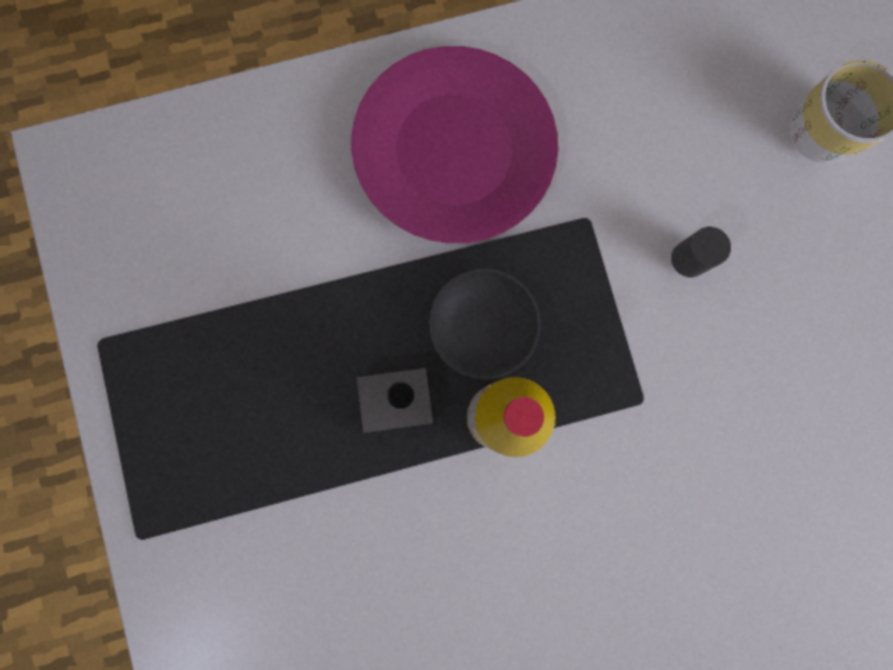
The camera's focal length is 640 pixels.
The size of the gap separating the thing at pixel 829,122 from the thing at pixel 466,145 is 26 cm.
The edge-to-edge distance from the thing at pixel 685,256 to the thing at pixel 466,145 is 15 cm.
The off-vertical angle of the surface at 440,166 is 90°.
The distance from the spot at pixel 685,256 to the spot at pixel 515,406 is 28 cm.
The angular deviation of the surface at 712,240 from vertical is 90°.
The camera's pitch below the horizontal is 82°.
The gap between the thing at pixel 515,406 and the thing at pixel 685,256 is 21 cm.
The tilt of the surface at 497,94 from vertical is 70°.
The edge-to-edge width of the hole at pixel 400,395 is 3 cm.
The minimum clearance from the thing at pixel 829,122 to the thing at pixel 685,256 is 15 cm.
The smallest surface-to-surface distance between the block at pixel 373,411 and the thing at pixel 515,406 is 4 cm.
